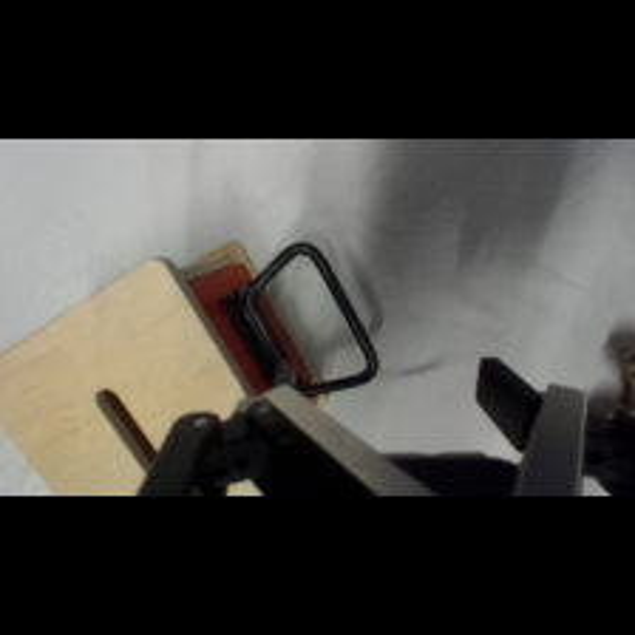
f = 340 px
- So which is further, the dark loop handle at column 313, row 318 or the drawer at column 228, row 301?
- the dark loop handle
- Please give distance of the dark loop handle at column 313, row 318 from the drawer at column 228, row 301.
- approximately 0.083 m
- what is distance between the spot at pixel column 463, row 259 and the spot at pixel column 151, row 188
- approximately 0.243 m
- How far away does the spot at pixel column 330, row 214 sit from the point where this was shot?
- approximately 0.253 m
- How far would I have to move to get from the spot at pixel column 185, row 188 to the spot at pixel column 330, row 214 in a straight line?
- approximately 0.113 m
- depth from camera for the spot at pixel column 460, row 284
- approximately 0.253 m
- Estimate the camera's range to the spot at pixel column 151, row 188.
- approximately 0.267 m
